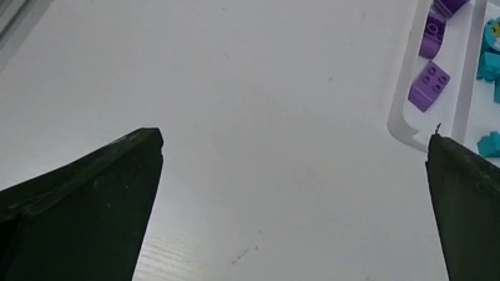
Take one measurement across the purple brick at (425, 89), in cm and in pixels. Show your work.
Physical size ~ 5.5 cm
Opposite edges: (414, 105), (441, 69)
Size in the image = sqrt((441 - 414)**2 + (105 - 69)**2) = 45 px
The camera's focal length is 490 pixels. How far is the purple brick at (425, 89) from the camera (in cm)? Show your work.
Distance = focal length * physical size / size in the image = 490 * 5.5 / 45 = 59.9 cm
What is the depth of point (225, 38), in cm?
52.4
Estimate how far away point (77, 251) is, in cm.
9.9
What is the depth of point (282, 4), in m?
0.567
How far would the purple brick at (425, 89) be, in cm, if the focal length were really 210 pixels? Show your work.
Distance = focal length * physical size / size in the image = 210 * 5.5 / 45 = 25.7 cm
